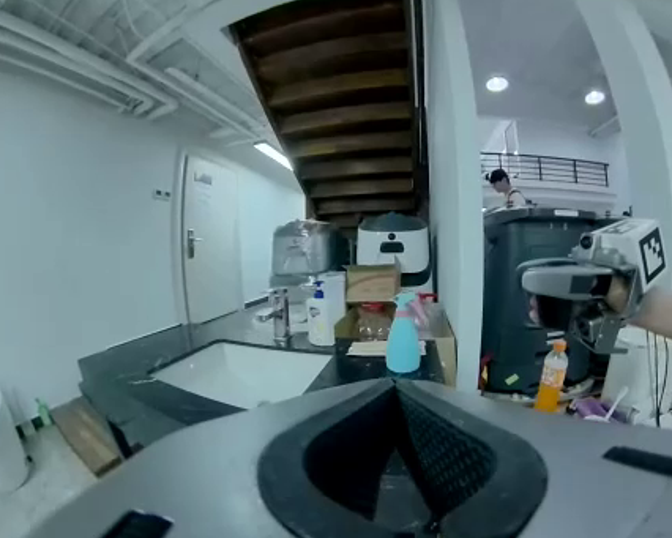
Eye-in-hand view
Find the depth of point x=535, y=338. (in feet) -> approx. 2.7 feet
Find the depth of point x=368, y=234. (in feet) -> approx. 5.3 feet
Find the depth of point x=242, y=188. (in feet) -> approx. 11.5 feet
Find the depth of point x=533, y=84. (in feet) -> approx. 11.5 feet
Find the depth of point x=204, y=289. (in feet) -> approx. 9.6 feet
